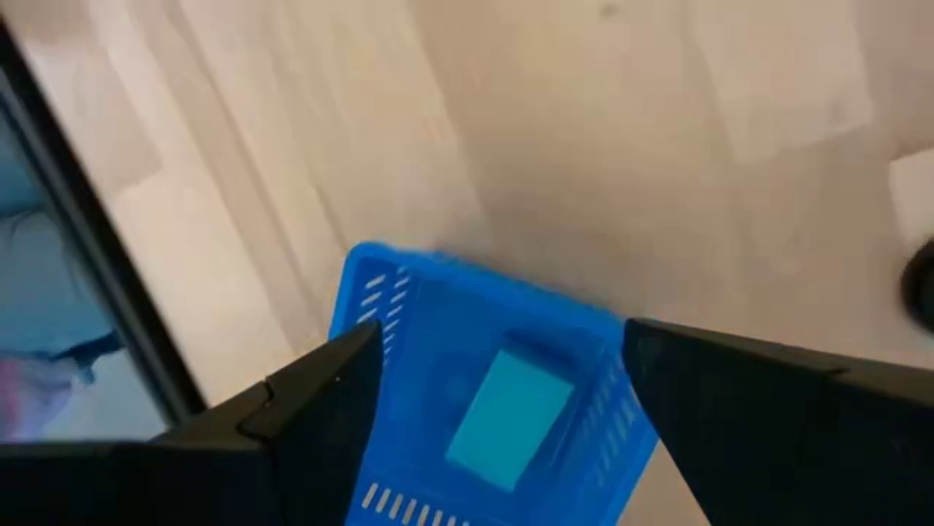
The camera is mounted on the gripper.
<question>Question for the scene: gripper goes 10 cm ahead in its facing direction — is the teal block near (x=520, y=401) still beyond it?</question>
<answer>no</answer>
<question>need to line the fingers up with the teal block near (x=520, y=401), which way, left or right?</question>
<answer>Right, that's it.</answer>
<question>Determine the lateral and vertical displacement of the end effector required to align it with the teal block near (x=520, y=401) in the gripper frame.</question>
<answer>It's 1.3 cm right and 7.0 cm down in the gripper's frame.</answer>
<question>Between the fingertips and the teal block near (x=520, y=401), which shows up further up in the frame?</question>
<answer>In the frame, the fingertips appear further up.</answer>
